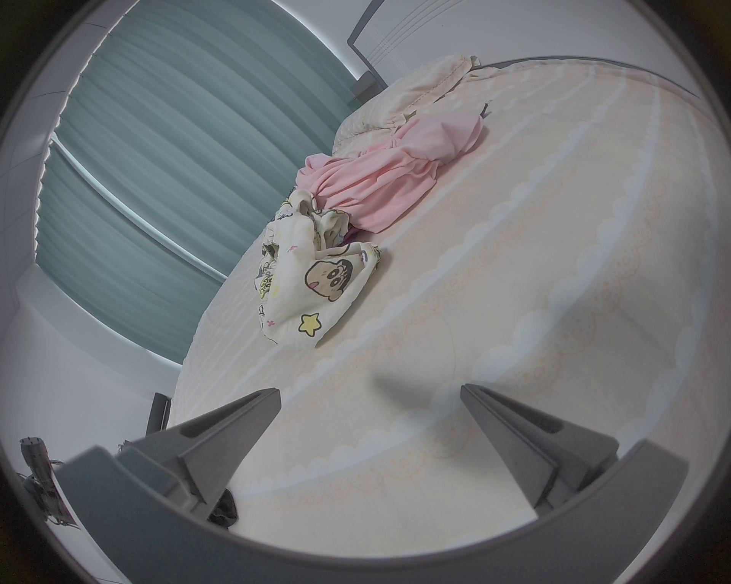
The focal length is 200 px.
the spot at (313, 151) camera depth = 118.6cm
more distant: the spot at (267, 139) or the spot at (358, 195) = the spot at (267, 139)
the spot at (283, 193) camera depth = 128.1cm
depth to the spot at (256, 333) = 31.8cm
